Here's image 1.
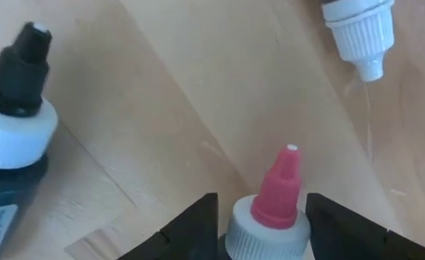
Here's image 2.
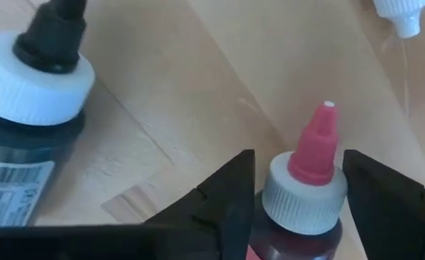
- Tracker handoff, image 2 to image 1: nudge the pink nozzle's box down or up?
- Down
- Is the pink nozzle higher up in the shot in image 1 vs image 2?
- No
